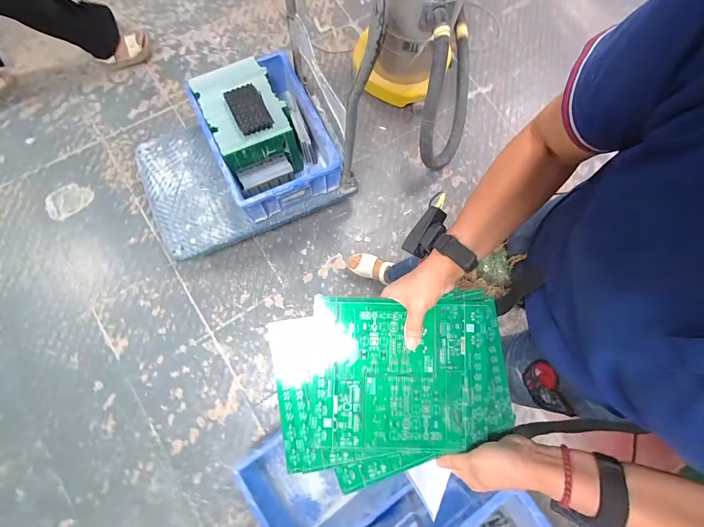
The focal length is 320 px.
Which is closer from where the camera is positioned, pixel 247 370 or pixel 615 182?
pixel 615 182

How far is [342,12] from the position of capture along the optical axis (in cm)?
159.0

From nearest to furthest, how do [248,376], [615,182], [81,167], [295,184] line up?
[615,182], [295,184], [248,376], [81,167]

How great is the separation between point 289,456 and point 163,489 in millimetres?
1000

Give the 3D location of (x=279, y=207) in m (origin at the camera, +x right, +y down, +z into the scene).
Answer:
(-0.255, -0.195, 1.132)

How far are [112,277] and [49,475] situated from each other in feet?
2.247

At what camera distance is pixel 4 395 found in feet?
3.640

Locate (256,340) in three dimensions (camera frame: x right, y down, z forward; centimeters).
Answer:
(-35.5, 28.5, 119.8)

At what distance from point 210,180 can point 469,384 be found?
1.116 meters

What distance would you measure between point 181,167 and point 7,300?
31.80 inches

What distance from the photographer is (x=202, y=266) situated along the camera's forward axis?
4.095ft

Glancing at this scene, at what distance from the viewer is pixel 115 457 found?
108.9 centimetres

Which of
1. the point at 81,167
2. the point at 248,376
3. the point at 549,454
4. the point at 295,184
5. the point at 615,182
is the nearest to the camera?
the point at 615,182

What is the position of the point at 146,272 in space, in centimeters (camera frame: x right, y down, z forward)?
(-79.9, 3.6, 125.2)

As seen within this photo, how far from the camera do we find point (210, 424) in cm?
112.6

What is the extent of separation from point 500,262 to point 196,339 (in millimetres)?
1077

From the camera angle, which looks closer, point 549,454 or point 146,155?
point 549,454

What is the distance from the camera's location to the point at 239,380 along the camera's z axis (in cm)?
115.9

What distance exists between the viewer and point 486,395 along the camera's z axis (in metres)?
0.414

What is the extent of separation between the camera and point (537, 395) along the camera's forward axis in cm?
58.8

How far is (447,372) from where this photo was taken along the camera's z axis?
0.412 metres

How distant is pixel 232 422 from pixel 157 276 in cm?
61.4

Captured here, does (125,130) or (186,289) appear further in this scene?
(125,130)
